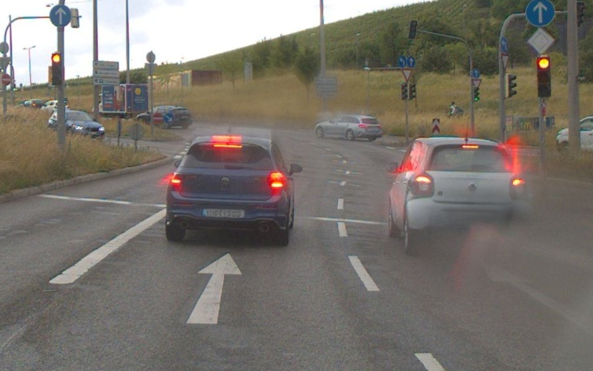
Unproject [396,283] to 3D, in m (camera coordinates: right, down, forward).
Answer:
(1.04, 0.98, 11.06)

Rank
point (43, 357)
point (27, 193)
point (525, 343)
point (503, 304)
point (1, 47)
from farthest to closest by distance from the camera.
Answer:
point (1, 47) → point (27, 193) → point (503, 304) → point (525, 343) → point (43, 357)

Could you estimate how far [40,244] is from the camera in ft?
44.5

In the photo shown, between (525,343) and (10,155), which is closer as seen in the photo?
(525,343)

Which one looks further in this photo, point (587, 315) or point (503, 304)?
point (503, 304)

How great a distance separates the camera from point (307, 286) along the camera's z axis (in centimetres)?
1066

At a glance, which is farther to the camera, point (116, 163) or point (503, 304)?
point (116, 163)

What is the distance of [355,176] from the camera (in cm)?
3299

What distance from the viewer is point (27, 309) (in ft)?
28.5

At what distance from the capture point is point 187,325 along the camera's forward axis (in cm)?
835

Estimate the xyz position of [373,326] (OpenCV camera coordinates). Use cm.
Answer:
(62, 109, 862)

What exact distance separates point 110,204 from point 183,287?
10.4m

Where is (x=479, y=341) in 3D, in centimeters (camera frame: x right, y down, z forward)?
(138, 113, 809)

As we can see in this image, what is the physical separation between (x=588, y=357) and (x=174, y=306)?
350 centimetres

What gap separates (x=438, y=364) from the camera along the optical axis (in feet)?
23.8

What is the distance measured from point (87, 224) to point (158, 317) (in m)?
8.26

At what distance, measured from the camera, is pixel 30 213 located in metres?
17.8

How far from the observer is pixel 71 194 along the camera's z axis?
2243 cm

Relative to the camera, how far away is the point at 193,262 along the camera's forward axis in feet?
40.7

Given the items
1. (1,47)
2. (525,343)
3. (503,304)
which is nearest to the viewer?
(525,343)

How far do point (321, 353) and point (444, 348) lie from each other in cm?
97

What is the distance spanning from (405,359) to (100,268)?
4965 millimetres

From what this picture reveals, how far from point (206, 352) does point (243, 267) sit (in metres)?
4.71
